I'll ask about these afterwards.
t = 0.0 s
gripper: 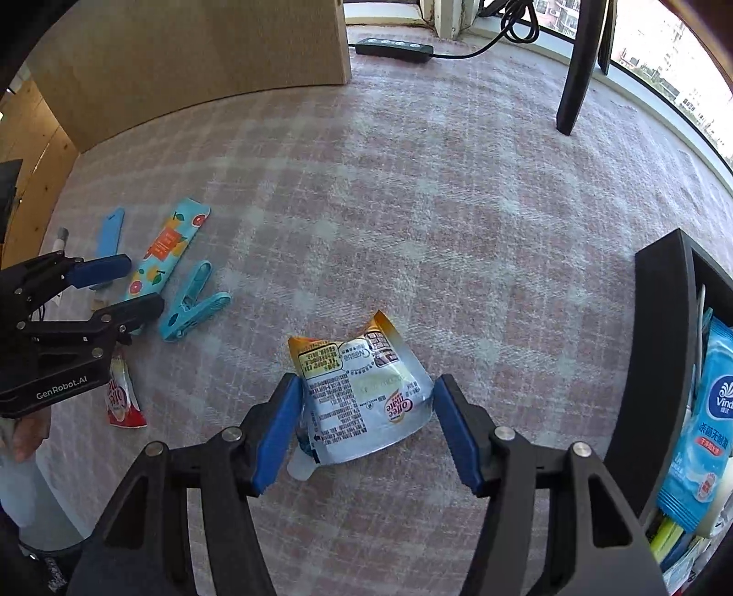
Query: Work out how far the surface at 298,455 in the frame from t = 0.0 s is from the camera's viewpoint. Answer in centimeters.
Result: 12.7 cm
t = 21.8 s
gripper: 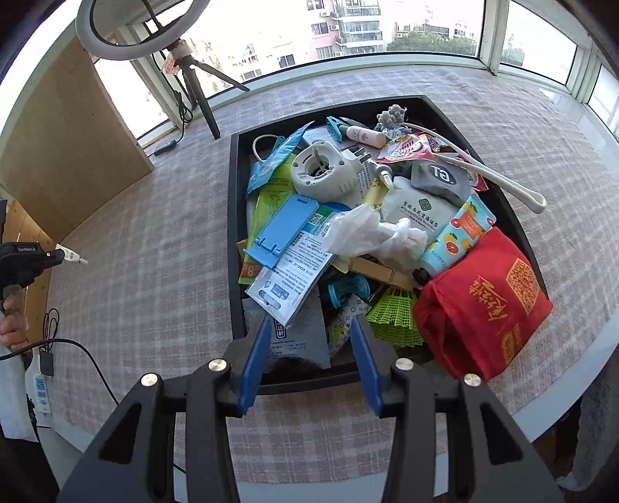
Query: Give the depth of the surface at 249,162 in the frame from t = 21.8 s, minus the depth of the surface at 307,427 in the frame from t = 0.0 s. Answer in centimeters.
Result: 21.2 cm
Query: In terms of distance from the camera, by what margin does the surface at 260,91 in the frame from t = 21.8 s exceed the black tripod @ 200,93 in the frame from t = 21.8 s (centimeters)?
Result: 12.6 cm
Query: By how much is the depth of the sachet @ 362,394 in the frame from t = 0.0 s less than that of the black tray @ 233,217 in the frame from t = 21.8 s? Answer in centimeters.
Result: 14.9 cm
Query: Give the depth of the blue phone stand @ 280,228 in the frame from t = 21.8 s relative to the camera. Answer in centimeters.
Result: 21.9 cm
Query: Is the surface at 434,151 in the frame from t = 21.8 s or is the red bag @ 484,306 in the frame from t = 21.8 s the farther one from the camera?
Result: the surface at 434,151 in the frame from t = 21.8 s
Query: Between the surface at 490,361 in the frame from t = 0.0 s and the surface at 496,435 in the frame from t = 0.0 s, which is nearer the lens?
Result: the surface at 496,435 in the frame from t = 0.0 s
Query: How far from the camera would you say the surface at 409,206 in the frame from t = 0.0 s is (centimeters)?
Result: 14.6 cm
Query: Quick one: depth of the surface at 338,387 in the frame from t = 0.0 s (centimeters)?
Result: 11.3 cm
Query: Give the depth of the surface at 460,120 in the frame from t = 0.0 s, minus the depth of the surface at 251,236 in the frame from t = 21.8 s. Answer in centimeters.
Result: -8.2 cm
